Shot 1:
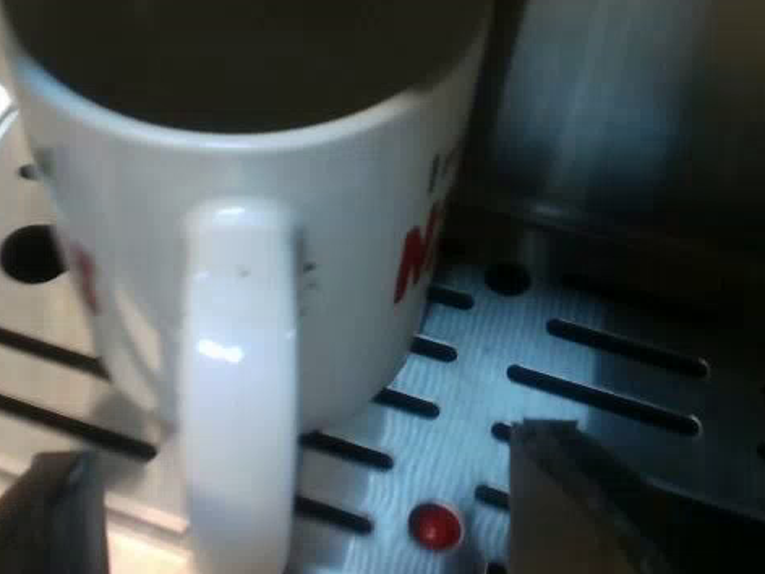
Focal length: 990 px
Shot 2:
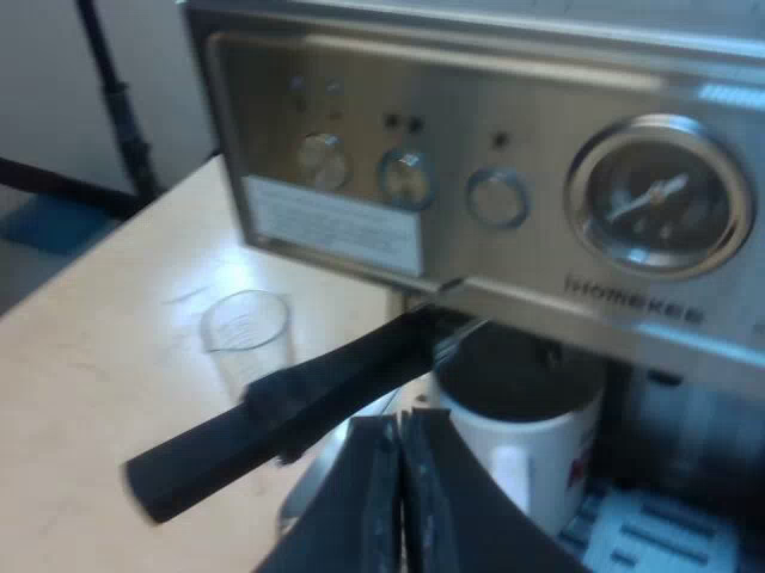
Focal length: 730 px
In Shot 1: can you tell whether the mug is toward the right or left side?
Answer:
left
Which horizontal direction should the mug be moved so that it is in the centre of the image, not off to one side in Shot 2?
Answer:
left
